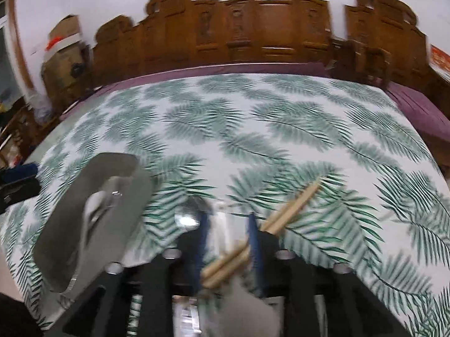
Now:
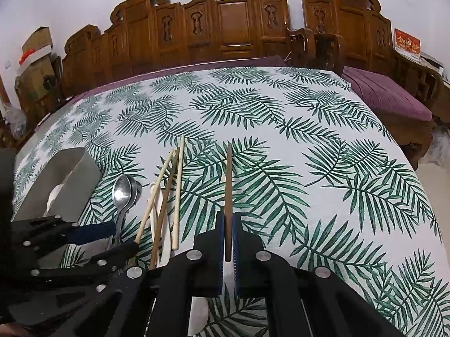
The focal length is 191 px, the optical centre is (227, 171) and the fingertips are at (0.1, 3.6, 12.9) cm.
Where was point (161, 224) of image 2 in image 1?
[247, 259]
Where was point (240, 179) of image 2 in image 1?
[324, 211]
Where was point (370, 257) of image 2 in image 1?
[422, 287]
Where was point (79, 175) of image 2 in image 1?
[134, 190]
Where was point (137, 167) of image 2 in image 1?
[203, 184]
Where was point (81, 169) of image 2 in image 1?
[136, 183]
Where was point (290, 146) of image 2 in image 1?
[363, 175]
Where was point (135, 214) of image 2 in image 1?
[211, 245]
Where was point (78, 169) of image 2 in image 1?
[133, 182]
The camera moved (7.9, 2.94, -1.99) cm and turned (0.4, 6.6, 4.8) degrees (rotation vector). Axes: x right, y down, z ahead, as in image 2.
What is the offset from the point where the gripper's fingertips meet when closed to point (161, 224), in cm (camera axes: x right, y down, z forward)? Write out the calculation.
In image 1: (247, 259)
Lens distortion: too large to triangulate
Estimated depth ≈ 19.7 cm
Right of the camera ≈ -7.4 cm
Down from the camera ≈ 5.9 cm
From the fingertips = (right, down, depth) - fingertips = (-7.4, 5.9, 19.7) - (0.1, 3.6, 12.9) = (-7.5, 2.3, 6.8) cm
Between the fingers? no
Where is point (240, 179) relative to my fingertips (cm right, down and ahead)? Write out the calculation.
In image 1: (324, 211)
Lens distortion: too large to triangulate
Estimated depth ≈ 23.6 cm
Right of the camera = (x - centre x) * depth / focal length = (240 - 227) * 23.6 / 191 = 1.6 cm
Down from the camera = (y - centre y) * depth / focal length = (179 - 171) * 23.6 / 191 = 1.0 cm
From the fingertips = (right, down, depth) - fingertips = (1.6, 1.0, 23.6) - (0.1, 3.6, 12.9) = (1.5, -2.6, 10.7) cm
Between the fingers? no
